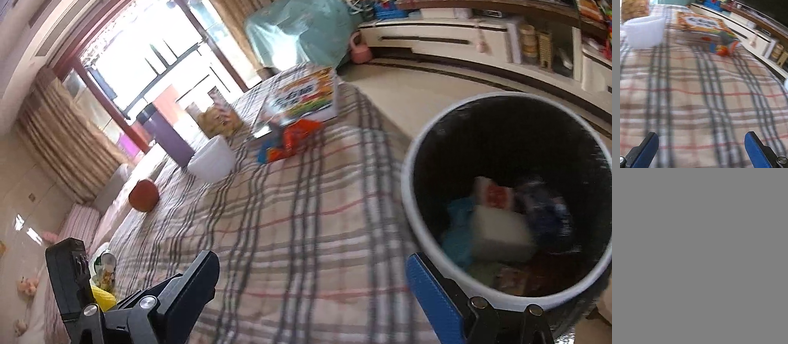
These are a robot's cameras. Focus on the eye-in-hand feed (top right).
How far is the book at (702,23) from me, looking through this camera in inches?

Somewhere near 13.8 in.

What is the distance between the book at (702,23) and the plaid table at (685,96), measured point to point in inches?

They're about 10.1 in apart.

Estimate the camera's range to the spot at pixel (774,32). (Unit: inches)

It's about 45.2 in away.

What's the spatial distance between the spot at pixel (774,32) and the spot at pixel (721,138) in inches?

Around 53.3 in.

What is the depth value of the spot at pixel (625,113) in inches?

The camera is 5.4 in from the spot at pixel (625,113).

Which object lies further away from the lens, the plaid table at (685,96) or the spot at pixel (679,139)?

The more distant is the plaid table at (685,96).

